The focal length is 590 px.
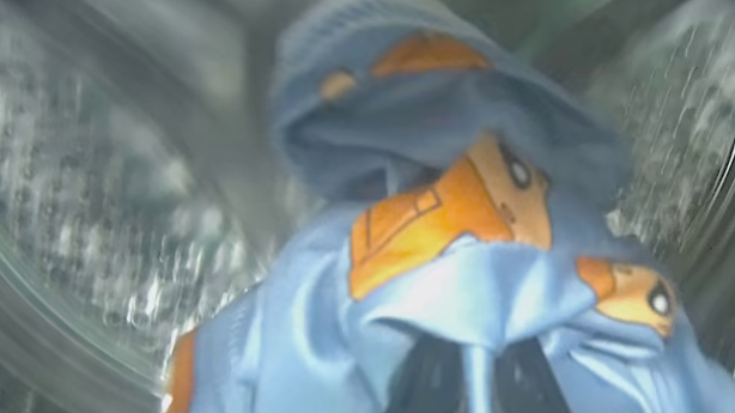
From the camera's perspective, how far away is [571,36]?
0.317m

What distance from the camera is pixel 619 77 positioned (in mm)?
318

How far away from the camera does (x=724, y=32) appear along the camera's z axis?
0.295 metres

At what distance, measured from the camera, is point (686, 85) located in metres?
0.310

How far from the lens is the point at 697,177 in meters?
0.320

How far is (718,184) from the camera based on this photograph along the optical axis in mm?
318

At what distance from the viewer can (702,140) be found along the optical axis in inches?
12.38
